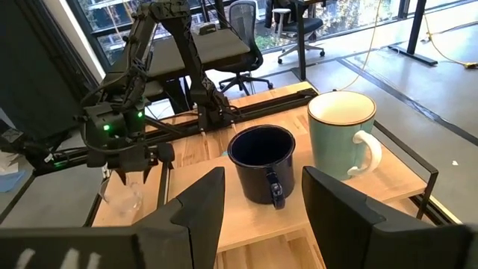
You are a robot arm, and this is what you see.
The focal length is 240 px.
**Question:** To pick up the black mug at pixel (261, 146), how wide is it across, in inches?
**Answer:** 3.4

**Question:** How far should the jaws open to grab the teal mug at pixel (340, 110), in inches?
**Answer:** 3.3

**Question:** Quick check: how far is the black mug at pixel (261, 146) from the teal mug at pixel (340, 110), in inches?
**Answer:** 5.5

**Question:** Along whichever side is longest, how long is the teal mug at pixel (340, 110), in inches?
**Answer:** 5.5

